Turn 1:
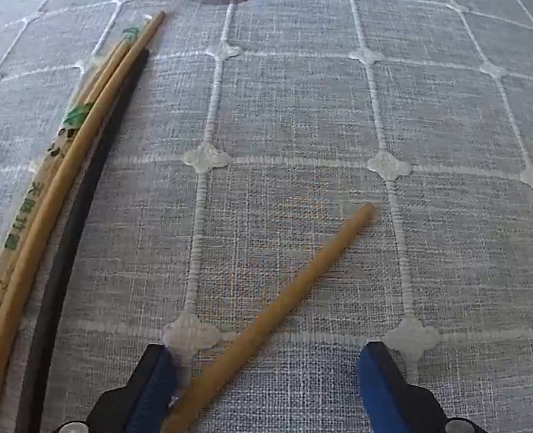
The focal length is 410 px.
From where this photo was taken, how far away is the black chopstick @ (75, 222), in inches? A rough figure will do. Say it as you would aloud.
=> Six inches
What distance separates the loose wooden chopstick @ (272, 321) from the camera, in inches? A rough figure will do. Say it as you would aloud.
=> Five inches
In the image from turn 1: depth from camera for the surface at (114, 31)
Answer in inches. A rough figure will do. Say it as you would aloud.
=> Eight inches
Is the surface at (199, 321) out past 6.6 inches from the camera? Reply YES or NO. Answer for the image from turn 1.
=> NO
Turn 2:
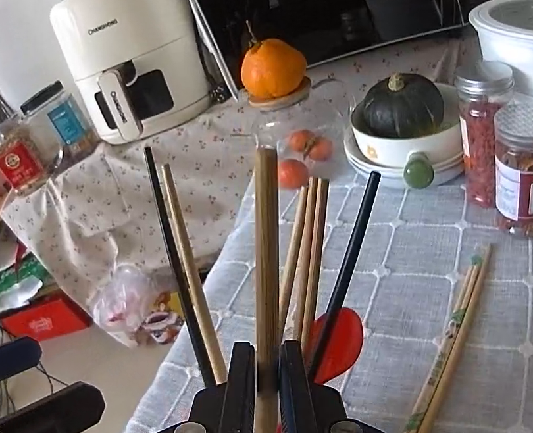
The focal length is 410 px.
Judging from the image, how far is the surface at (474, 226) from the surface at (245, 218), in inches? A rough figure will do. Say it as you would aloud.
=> Eleven inches
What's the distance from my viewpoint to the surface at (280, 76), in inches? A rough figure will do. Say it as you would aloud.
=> Eighteen inches
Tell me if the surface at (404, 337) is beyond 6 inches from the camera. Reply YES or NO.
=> YES
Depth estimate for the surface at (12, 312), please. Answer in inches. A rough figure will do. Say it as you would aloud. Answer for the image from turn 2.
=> Thirty-six inches
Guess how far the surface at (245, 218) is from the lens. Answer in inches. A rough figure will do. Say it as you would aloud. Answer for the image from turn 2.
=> Twenty-one inches
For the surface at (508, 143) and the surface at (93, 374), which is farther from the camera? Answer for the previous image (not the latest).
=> The surface at (508, 143)
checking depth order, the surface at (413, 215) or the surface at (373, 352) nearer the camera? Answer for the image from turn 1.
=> The surface at (373, 352)
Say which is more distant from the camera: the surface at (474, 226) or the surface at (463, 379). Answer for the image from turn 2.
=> The surface at (474, 226)
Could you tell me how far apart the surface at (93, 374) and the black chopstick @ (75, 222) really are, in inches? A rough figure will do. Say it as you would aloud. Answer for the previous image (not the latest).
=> Two inches
